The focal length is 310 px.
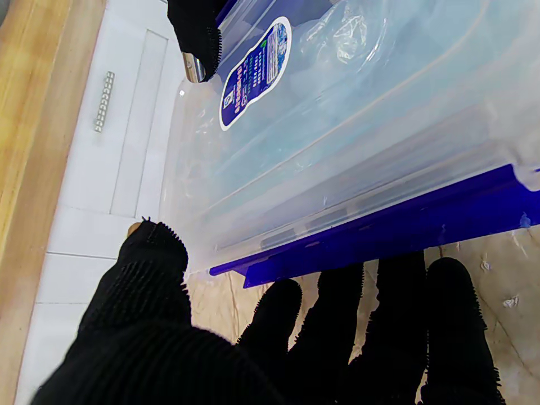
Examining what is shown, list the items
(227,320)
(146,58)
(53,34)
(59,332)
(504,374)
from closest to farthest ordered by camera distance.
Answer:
(504,374) → (227,320) → (59,332) → (53,34) → (146,58)

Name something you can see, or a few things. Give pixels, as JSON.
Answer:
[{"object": "plastic crate", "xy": [394, 112]}]

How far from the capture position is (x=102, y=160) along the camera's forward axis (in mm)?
372

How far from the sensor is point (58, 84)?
0.358m

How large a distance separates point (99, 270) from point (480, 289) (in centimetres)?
36.1

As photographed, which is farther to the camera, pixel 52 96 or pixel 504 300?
pixel 52 96

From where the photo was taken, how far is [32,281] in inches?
12.38

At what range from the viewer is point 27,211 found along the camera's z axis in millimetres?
320

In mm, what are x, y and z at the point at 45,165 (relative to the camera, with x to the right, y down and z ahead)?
(-231, -38, 337)

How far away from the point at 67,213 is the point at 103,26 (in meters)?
0.232

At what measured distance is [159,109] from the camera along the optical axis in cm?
41.9

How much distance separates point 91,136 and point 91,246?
0.124 m

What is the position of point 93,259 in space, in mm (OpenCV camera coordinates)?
(-191, 63, 349)

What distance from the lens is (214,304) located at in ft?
0.900

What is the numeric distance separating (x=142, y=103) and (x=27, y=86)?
0.111 m

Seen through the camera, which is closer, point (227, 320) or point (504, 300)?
point (504, 300)

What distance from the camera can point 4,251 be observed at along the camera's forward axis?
30.3cm

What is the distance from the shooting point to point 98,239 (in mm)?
356
